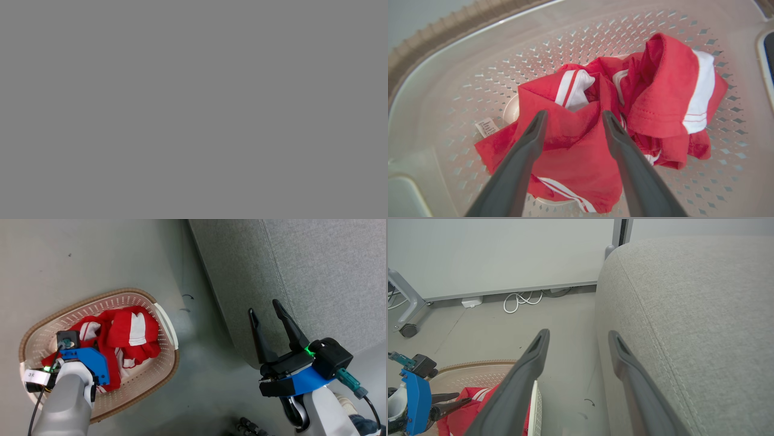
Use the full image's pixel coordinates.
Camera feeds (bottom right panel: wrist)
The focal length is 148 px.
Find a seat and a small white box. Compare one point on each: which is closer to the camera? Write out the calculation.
Seat: at (689, 308), depth ≈ 16.6 cm
Small white box: at (473, 301), depth ≈ 75.2 cm
Comparison: 16.6 < 75.2
Closer to the camera: seat
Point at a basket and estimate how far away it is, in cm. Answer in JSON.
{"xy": [475, 372], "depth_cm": 36.7}
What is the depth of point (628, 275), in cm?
25.4
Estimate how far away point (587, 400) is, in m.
0.430
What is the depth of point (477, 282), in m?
0.668
